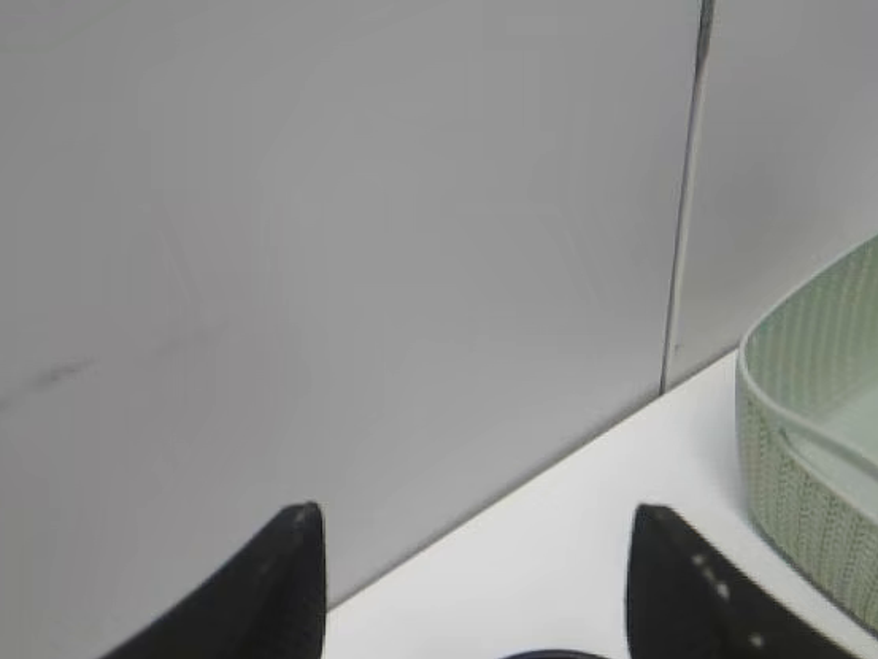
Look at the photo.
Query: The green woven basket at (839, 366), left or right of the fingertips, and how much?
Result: right: 181 mm
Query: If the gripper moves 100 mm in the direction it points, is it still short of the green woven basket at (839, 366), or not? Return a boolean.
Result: true
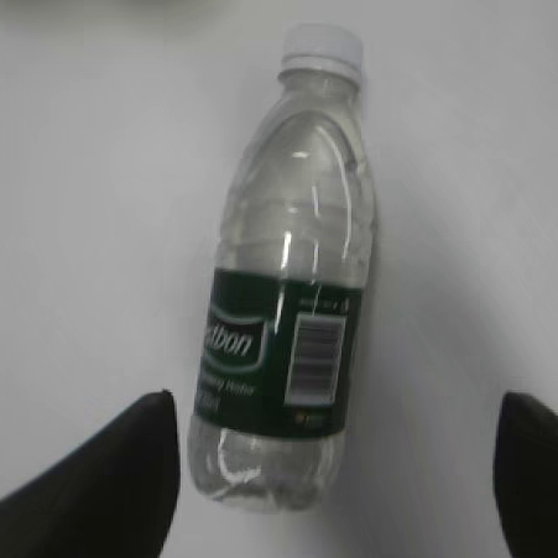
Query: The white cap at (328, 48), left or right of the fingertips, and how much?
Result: left: 1 mm
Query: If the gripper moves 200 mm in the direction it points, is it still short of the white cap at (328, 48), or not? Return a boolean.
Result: false
